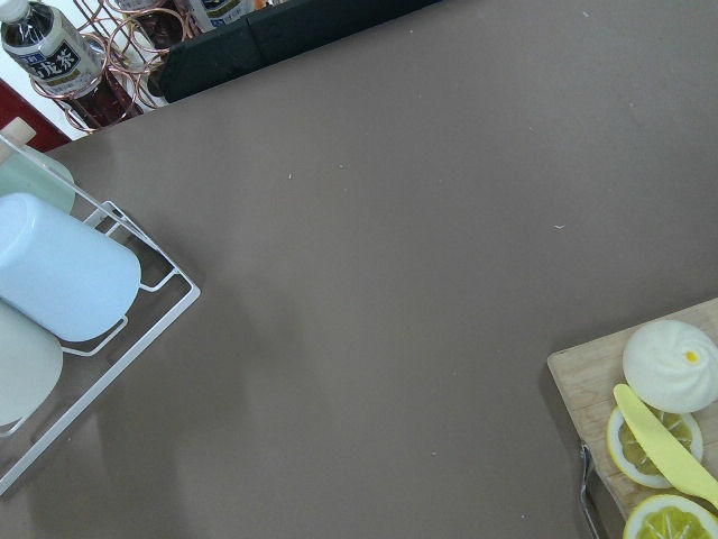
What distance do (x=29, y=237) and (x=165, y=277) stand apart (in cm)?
15.0

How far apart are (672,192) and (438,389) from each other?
0.791 feet

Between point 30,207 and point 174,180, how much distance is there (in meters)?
0.190

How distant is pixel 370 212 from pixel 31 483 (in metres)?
0.345

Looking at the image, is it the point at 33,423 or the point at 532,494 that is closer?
the point at 532,494

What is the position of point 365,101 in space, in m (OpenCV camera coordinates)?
(0.005, -0.158, 0.483)

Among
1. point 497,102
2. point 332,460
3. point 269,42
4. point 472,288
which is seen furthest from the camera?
point 269,42

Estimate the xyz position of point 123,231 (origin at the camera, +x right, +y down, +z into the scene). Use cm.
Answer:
(-21.3, -3.7, 47.1)

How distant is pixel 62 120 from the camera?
22.50 inches

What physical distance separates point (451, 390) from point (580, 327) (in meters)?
0.106

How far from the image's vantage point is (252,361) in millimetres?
414

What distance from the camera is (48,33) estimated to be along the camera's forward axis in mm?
473

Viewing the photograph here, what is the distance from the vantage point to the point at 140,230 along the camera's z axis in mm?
456

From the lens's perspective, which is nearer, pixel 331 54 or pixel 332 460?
pixel 332 460

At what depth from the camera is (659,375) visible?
31.9 centimetres

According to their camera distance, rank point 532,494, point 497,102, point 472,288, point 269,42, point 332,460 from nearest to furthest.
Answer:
point 532,494 < point 332,460 < point 472,288 < point 497,102 < point 269,42

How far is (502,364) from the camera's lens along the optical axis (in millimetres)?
384

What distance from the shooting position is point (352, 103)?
484 millimetres

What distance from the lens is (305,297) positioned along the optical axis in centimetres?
42.6

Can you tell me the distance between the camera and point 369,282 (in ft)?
1.384

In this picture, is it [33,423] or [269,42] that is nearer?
[33,423]

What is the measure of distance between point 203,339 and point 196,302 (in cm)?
3.3

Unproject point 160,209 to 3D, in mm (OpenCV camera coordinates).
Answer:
(-181, -58, 477)
